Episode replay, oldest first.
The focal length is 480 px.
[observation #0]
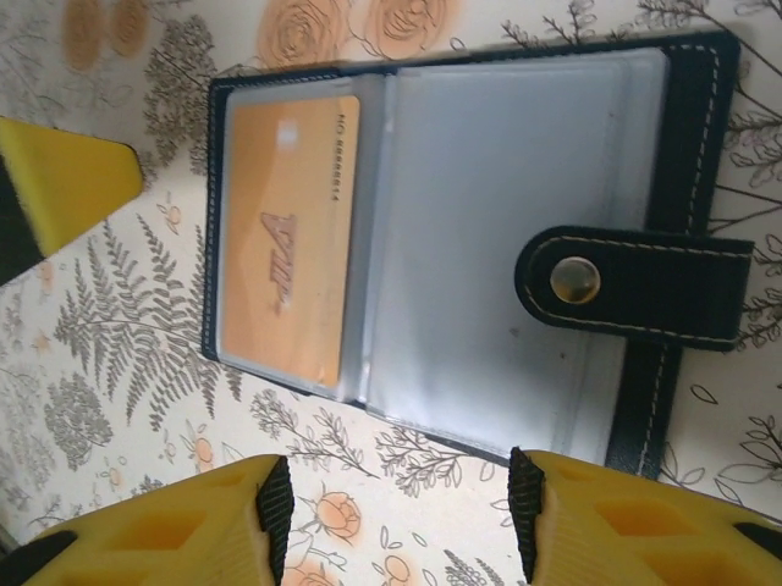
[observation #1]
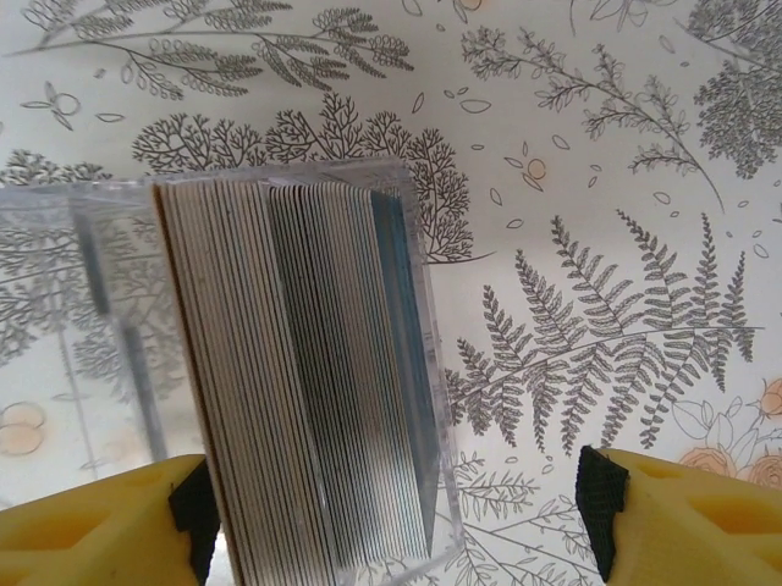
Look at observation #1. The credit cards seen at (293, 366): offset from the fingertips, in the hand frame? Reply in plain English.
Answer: The gripper-frame move from the fingertips to the credit cards seen at (293, 366) is 0.019 m left, 0.023 m up and 0.003 m forward.
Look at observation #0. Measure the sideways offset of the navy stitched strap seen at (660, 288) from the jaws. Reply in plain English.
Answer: The left/right gap between the gripper fingers and the navy stitched strap seen at (660, 288) measures 0.052 m right.
